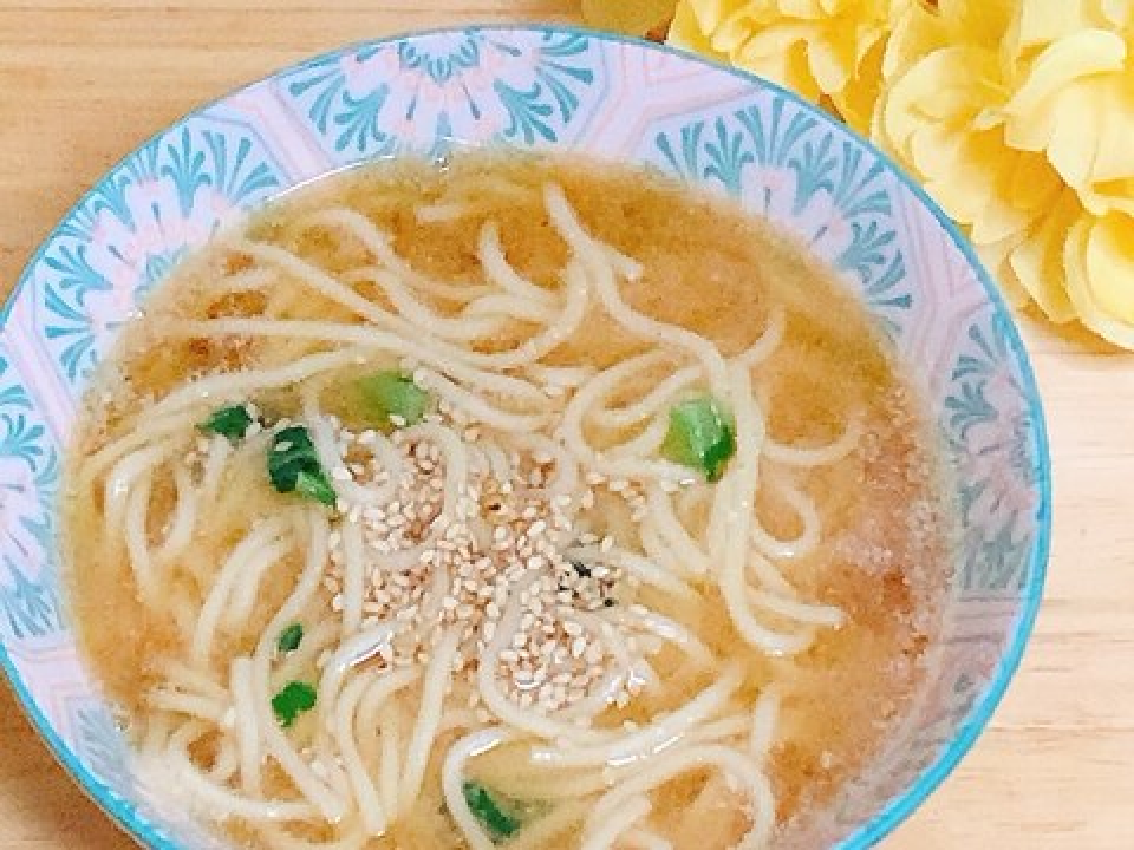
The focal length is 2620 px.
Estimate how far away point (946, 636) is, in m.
0.465
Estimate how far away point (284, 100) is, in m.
0.524
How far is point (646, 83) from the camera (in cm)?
52.6
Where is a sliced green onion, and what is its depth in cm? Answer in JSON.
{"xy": [700, 437], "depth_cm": 50.0}
